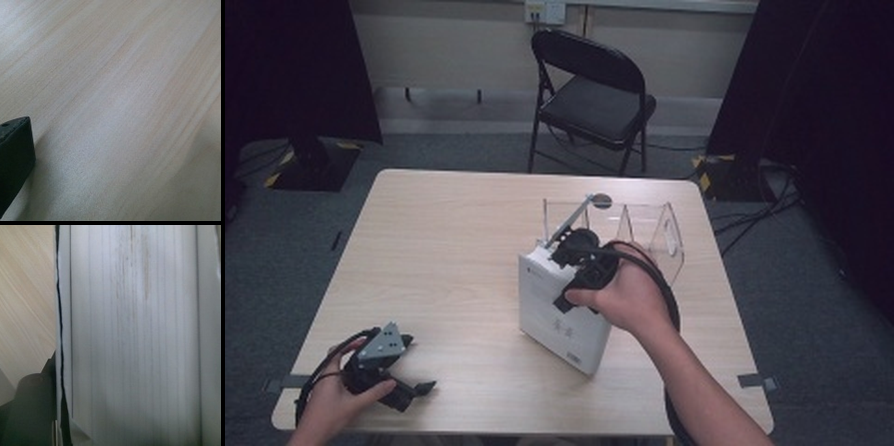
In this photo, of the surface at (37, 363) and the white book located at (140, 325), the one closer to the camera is the white book located at (140, 325).
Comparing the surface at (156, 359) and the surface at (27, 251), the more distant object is the surface at (27, 251).
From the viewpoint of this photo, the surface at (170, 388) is 6.5 cm away.
